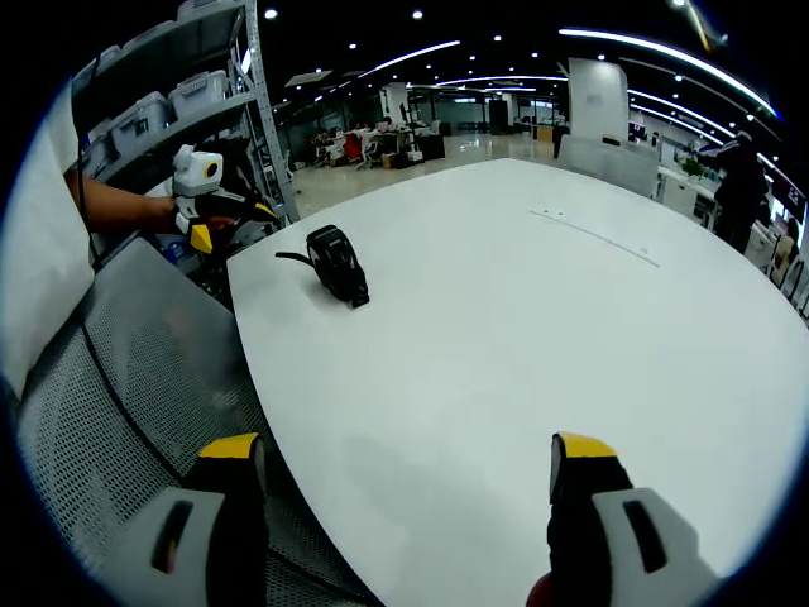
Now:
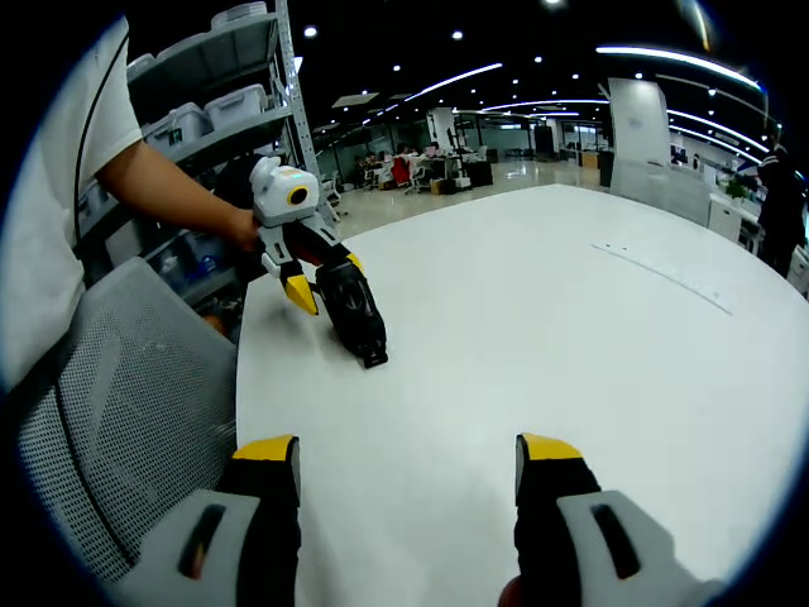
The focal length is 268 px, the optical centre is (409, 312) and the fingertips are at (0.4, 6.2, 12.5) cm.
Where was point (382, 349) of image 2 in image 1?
[364, 293]
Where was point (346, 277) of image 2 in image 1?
[335, 238]
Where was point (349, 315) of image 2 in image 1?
[339, 267]
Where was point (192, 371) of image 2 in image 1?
[198, 338]
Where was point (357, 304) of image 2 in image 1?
[345, 258]
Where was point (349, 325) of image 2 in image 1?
[338, 276]
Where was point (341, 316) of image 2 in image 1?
[332, 269]
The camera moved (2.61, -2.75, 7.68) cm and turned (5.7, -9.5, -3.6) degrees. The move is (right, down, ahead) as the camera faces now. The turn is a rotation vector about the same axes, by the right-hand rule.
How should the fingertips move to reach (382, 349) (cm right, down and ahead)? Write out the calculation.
Match in image 1: (364, 293)
Lens distortion: small
Without the rotation = (364, 293) rotated by (-5.7, 9.5, 3.6) degrees = (409, 318)
Disparity in y = 318 - 349 = -31 px
Pixels from centre = 318 - 312 = 6 px
Depth = (focal length × move down - pixels from centre × move ahead) / disparity = (268 × (-2.75) - 6 × 7.68) / (-31) = (-737 - 46.08) / (-31) = -783.08 / (-31) = 25.3 cm
Right of the camera = (x - centre x) × depth / focal length = (382 - 409) × 25.3 / 268 = -2.5 cm
Down from the camera = (y - centre y) × depth / focal length = (349 - 312) × 25.3 / 268 = 3.5 cm
Offset = (right, down, depth) - fingertips = (-2.5, 3.5, 25.3) - (0.4, 6.2, 12.5) = (-2.9, -2.7, 12.8) cm
Between the fingers? no
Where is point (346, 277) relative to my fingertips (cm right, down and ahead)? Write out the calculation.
Match in image 1: (335, 238)
Lens distortion: too large to triangulate
Depth ≈ 25.0 cm
Right of the camera = (x - centre x) × depth / focal length = (346 - 409) × 25.0 / 268 = -5.9 cm
Down from the camera = (y - centre y) × depth / focal length = (277 - 312) × 25.0 / 268 = -3.3 cm
Offset = (right, down, depth) - fingertips = (-5.9, -3.3, 25.0) - (0.4, 6.2, 12.5) = (-6.3, -9.5, 12.5) cm
Between the fingers? no
